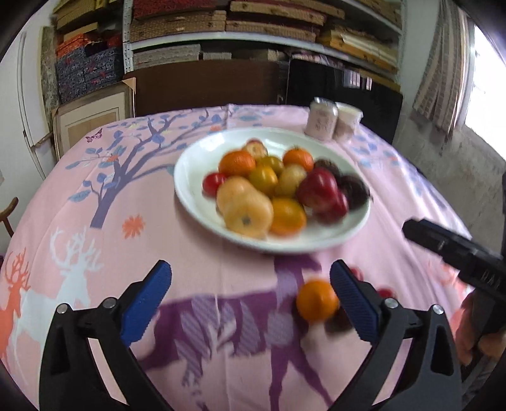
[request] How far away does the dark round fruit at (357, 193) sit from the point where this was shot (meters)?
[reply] 0.206 meters from the camera.
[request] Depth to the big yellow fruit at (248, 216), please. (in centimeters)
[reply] 15.9 centimeters.
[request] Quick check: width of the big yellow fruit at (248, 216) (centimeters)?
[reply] That'd be about 4.1 centimeters.
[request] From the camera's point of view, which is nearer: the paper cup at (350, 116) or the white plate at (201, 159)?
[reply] the white plate
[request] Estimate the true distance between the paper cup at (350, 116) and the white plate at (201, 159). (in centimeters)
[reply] It comes to 34.0 centimeters.
